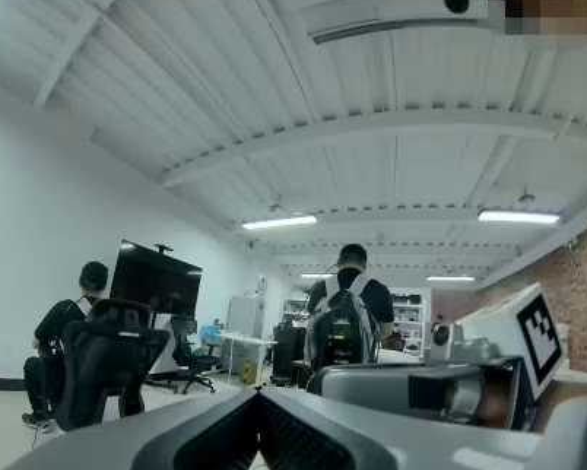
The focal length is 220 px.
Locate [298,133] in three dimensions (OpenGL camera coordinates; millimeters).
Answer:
(63, 982, -2135)

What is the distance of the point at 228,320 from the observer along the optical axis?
3.870 m

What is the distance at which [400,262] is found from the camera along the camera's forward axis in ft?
16.494

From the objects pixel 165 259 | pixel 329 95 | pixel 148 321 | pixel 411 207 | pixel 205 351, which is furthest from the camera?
pixel 411 207

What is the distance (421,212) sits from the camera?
317.9cm

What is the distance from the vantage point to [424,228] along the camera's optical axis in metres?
3.711

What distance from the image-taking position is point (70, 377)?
0.526 m

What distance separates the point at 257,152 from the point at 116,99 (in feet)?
5.108

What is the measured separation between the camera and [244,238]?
4.650 meters

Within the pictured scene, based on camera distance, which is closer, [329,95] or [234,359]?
[329,95]

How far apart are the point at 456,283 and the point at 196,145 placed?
231.73 inches

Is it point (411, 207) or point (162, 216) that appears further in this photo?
point (411, 207)

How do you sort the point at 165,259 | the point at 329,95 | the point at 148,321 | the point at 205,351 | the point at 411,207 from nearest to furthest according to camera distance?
the point at 148,321 < the point at 329,95 < the point at 165,259 < the point at 205,351 < the point at 411,207

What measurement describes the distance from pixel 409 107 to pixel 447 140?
0.585 meters

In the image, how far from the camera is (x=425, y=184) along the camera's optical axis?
8.911 ft

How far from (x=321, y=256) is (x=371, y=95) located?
11.186 ft

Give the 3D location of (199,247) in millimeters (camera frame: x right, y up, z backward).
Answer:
(-1537, -168, -3435)

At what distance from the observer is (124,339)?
715 millimetres

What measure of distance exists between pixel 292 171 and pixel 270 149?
0.648 metres

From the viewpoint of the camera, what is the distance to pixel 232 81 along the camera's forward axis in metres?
1.725

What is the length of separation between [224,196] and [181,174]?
855mm

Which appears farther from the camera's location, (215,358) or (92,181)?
(215,358)

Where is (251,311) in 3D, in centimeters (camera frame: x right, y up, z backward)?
(-75.0, -139.1, -381.0)
